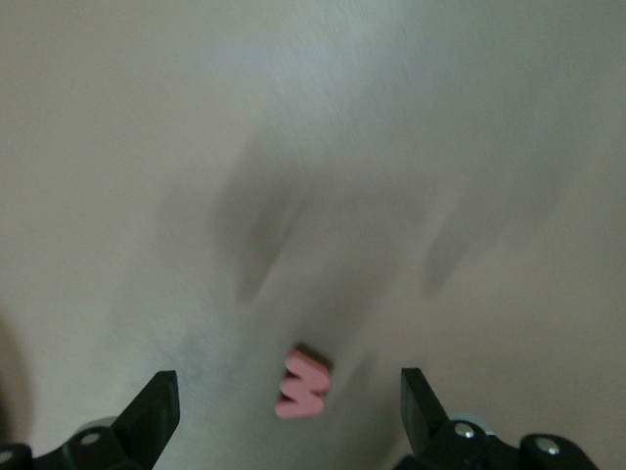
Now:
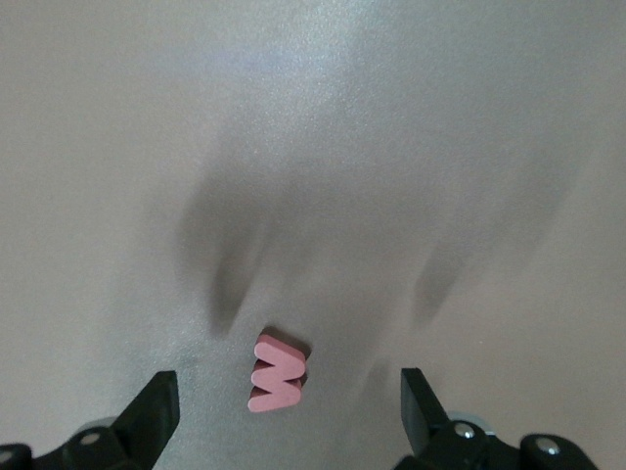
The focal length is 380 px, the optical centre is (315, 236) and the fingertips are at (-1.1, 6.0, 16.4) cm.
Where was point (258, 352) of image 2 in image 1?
[289, 364]
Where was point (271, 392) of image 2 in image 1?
[297, 400]
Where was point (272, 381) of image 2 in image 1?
[298, 391]
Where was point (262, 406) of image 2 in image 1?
[288, 413]
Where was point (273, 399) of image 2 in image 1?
[298, 407]
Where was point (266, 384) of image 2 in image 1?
[293, 393]
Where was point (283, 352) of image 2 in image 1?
[310, 367]
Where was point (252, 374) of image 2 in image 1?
[281, 382]
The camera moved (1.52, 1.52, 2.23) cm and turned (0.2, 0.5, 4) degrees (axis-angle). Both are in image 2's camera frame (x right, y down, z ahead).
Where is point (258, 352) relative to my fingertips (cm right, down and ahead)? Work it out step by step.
In image 1: (289, 364)
Lens distortion: small
With the camera's turn undone = (289, 364) rotated by (-0.2, -0.5, -4) degrees = (295, 367)
Disparity in x = 295 - 258 = 37 px
Pixels from centre = 295 - 315 = -20 px
Depth = (focal length * move right - pixels from centre * move ahead) / disparity = (380 * 1.52 - (-20) * 2.23) / 37 = (577.6 - (-44.6)) / 37 = 622.2 / 37 = 16.8 cm
Right of the camera = (x - centre x) * depth / focal length = (258 - 315) * 16.8 / 380 = -2.5 cm
Down from the camera = (y - centre y) * depth / focal length = (352 - 236) * 16.8 / 380 = 5.1 cm
Offset = (right, down, depth) - fingertips = (-2.5, 5.1, 16.8) - (-1.1, 6.0, 16.4) = (-1.4, -0.9, 0.4) cm
If I closed now, would that point be between the fingertips? maybe
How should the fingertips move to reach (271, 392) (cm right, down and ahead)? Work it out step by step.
In image 1: (297, 400)
Lens distortion: small
With the camera's turn undone = (297, 400) rotated by (-0.2, -0.5, -4) degrees = (305, 403)
Disparity in x = 305 - 271 = 34 px
Pixels from centre = 305 - 315 = -10 px
Depth = (focal length * move right - pixels from centre * move ahead) / disparity = (380 * 1.52 - (-10) * 2.23) / 34 = (577.6 - (-22.3)) / 34 = 599.9 / 34 = 17.6 cm
Right of the camera = (x - centre x) * depth / focal length = (271 - 315) * 17.6 / 380 = -2.0 cm
Down from the camera = (y - centre y) * depth / focal length = (392 - 236) * 17.6 / 380 = 7.2 cm
Offset = (right, down, depth) - fingertips = (-2.0, 7.2, 17.6) - (-1.1, 6.0, 16.4) = (-0.9, 1.2, 1.2) cm
If I closed now, would that point be between the fingertips? maybe
